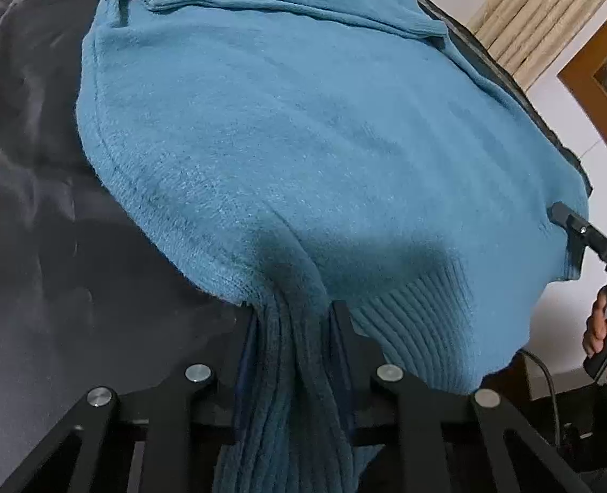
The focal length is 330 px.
Depth comparison between the spot at (335, 271) and the spot at (111, 322): which is farther?
(A) the spot at (335, 271)
(B) the spot at (111, 322)
A
Say the depth of the spot at (50, 319).
(A) 9.7 cm
(B) 13.8 cm
A
how far the spot at (512, 330) from the spot at (111, 322)
(A) 6.8 cm
(B) 10.1 cm
(C) 15.0 cm
(D) 22.2 cm
D
Is the spot at (121, 393) less than 4.1 cm away from where the picture was taken?
(A) No
(B) Yes
A
Compared with the spot at (306, 473), is the spot at (336, 298) closer to the camera?
(A) Yes
(B) No
B
depth of the spot at (512, 330)
(A) 17.9 cm
(B) 3.8 cm
(C) 1.8 cm
(D) 8.3 cm
A
